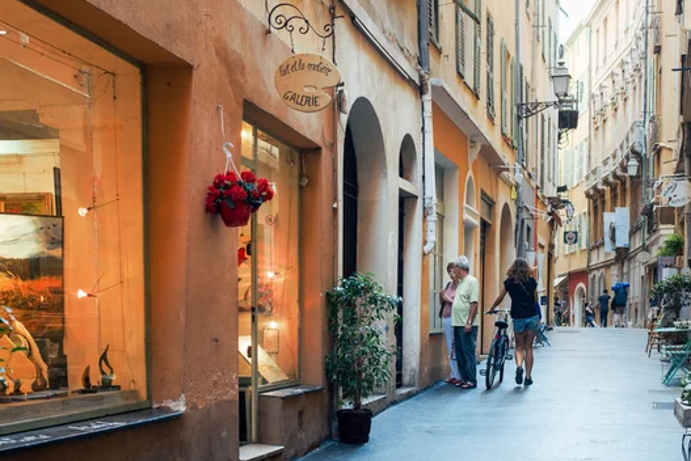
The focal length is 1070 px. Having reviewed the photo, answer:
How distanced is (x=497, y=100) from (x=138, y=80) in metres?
16.1

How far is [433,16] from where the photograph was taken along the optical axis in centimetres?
1525

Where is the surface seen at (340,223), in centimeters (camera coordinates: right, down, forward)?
(-5, -7, 1031)

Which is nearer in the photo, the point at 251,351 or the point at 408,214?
the point at 251,351

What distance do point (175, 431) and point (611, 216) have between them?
4318 centimetres

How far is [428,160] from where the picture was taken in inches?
574

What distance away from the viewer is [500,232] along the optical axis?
24892 mm

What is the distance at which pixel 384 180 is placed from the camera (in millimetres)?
12365

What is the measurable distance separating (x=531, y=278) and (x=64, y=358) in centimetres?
947

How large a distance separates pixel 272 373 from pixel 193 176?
2754 mm

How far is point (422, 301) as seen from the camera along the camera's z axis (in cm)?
1449

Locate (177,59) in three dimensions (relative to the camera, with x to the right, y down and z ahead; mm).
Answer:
(-1044, -1065, 6652)

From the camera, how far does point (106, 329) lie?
640cm

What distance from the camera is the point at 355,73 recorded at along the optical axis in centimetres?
1100

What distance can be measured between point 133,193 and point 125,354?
999mm

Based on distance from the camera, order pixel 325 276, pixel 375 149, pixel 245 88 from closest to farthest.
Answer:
pixel 245 88 < pixel 325 276 < pixel 375 149

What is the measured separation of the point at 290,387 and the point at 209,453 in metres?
2.32

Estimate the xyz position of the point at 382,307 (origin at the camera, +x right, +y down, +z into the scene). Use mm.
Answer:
(336, 701, 9796)

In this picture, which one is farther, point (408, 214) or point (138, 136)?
point (408, 214)

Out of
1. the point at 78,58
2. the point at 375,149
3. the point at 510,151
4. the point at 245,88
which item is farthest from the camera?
the point at 510,151

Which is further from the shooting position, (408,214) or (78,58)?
(408,214)

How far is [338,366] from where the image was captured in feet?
31.4

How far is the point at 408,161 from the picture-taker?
14.4 m
